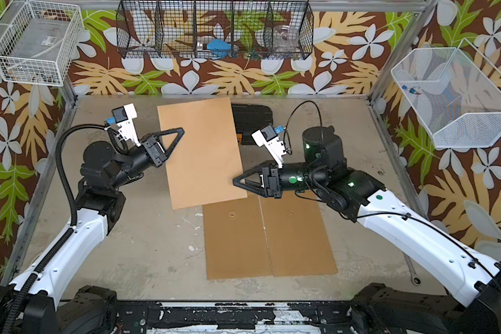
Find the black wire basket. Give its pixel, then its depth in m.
(158, 23), 0.986 m
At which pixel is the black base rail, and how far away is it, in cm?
(148, 320), 76.1 cm
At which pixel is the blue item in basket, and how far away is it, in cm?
(221, 49), 95.4 cm
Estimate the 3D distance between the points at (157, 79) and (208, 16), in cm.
34.6
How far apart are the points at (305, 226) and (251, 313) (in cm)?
27.8
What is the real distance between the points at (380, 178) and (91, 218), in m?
0.886
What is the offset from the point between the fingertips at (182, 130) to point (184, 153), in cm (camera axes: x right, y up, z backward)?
0.5, -5.2, -0.2
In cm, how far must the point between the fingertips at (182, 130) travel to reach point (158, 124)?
5.4
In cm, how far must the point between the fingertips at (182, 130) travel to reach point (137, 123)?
10.4
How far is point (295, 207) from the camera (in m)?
0.949
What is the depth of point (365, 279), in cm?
82.3
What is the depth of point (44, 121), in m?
1.088
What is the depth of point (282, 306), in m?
0.787
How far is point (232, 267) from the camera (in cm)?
84.0
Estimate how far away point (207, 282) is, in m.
0.820
